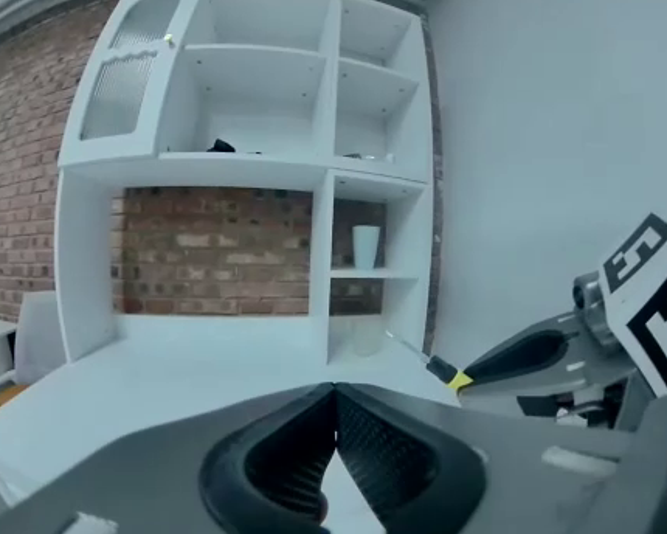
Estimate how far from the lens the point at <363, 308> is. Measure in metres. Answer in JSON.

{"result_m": 0.967}

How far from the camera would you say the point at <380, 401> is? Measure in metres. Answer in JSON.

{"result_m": 0.084}

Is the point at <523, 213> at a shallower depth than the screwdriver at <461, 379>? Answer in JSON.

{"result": false}

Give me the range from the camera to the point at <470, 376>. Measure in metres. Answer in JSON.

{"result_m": 0.183}

